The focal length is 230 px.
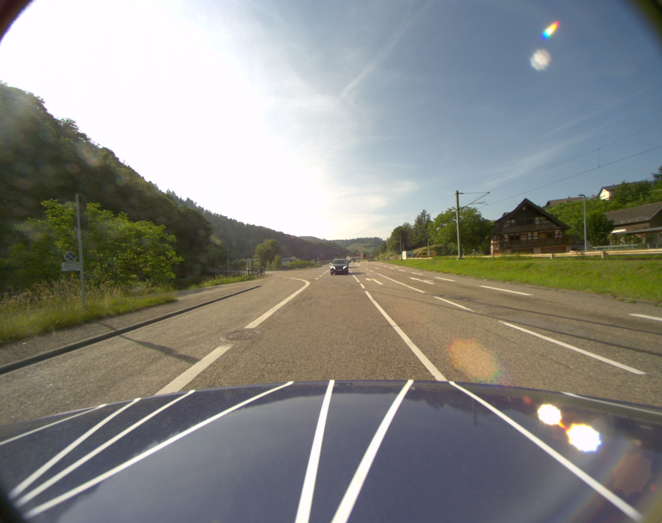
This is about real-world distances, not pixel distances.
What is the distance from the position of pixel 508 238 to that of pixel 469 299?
4110 cm

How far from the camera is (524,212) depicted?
128 feet

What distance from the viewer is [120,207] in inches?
2549

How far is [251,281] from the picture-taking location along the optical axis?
20.4 m

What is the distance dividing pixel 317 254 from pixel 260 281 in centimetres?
3233

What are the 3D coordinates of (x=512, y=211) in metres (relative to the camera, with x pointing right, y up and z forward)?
(32.64, 9.50, 42.02)

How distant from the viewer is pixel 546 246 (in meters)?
35.1

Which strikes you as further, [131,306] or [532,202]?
[532,202]

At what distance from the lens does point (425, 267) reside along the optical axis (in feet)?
88.3

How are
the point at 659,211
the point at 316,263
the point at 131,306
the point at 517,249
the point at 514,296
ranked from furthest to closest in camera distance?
the point at 316,263 > the point at 517,249 > the point at 659,211 > the point at 514,296 > the point at 131,306

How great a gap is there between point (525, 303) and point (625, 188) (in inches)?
3852

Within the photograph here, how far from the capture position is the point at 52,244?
47.2 ft

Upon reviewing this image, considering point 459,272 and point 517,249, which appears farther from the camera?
point 517,249

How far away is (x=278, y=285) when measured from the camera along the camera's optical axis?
52.9 feet

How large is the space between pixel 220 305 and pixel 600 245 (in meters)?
43.8

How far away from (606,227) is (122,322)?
4585 cm

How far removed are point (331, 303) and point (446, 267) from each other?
58.9 ft

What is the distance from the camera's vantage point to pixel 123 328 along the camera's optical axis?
600 cm

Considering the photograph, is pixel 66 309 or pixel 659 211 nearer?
pixel 66 309

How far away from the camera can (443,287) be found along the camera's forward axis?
12.3 m

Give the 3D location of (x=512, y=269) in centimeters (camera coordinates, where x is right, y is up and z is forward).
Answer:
(1181, -34, 1522)

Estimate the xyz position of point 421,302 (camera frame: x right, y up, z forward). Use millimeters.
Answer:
(3245, -1411, 8490)

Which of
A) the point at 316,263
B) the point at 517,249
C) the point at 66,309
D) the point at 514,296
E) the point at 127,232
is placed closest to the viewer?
the point at 66,309
